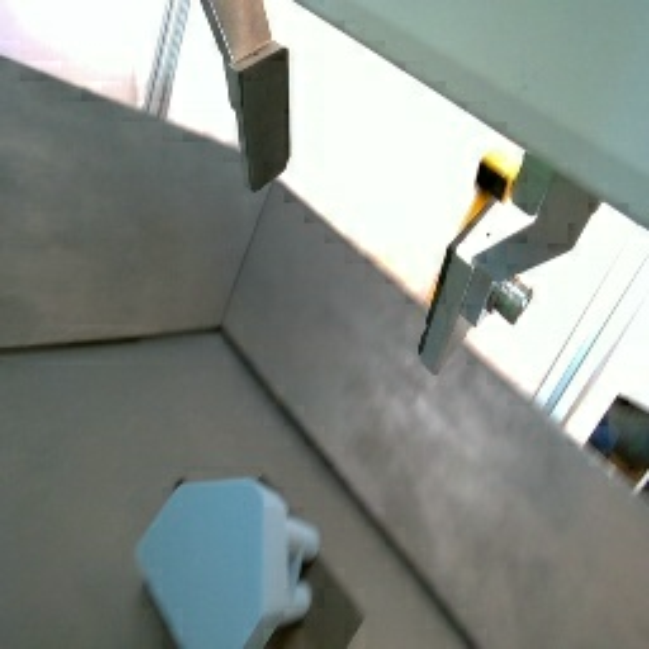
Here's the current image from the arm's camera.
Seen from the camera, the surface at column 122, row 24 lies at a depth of 91.1 cm.
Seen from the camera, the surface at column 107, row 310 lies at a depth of 42.3 cm.
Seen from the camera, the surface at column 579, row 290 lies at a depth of 51.4 cm.
